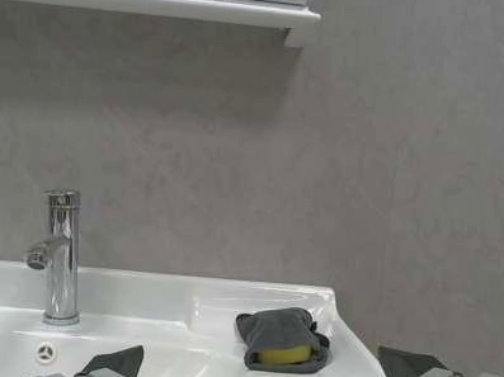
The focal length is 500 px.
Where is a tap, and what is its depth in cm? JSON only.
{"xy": [53, 254], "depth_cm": 62.2}
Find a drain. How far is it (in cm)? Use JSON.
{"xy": [45, 353], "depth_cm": 66.1}
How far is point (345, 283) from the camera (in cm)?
79.8
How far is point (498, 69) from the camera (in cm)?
76.1
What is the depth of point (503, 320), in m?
0.813
